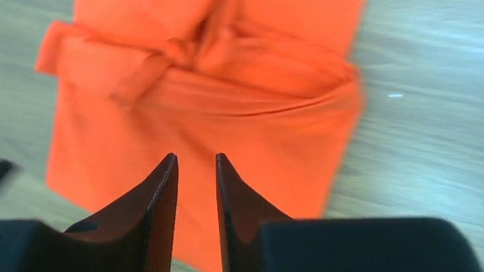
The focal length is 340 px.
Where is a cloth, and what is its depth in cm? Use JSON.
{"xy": [203, 48], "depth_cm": 22.9}
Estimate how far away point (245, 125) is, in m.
0.230
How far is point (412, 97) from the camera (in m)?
0.198
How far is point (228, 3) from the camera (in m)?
0.217
